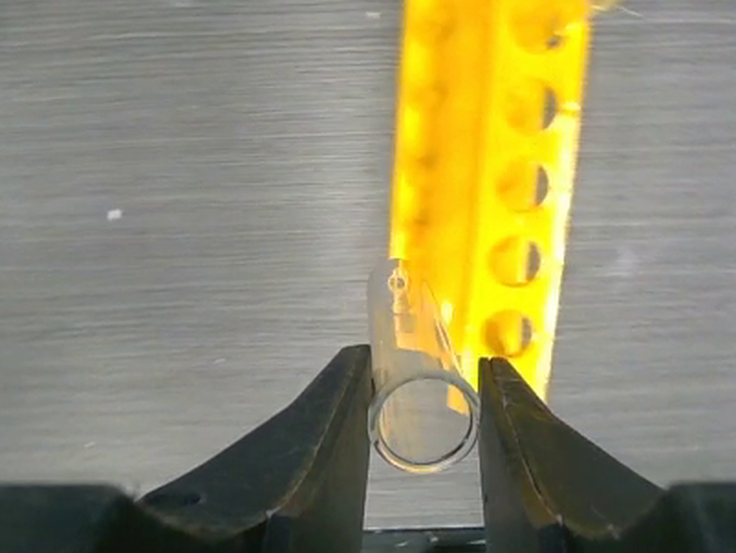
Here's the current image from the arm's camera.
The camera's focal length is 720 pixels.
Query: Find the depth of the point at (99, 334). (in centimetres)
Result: 41.3 centimeters
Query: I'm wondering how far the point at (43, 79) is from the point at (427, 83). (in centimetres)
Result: 19.9 centimeters
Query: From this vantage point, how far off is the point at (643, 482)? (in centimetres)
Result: 7.9 centimeters
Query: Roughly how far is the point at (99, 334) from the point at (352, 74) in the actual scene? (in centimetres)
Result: 20.0 centimeters
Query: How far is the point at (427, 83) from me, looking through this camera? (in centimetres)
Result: 36.0 centimeters
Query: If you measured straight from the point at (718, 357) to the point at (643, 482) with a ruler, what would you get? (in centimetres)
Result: 35.6 centimeters
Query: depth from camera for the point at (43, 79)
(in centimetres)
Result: 38.7 centimeters
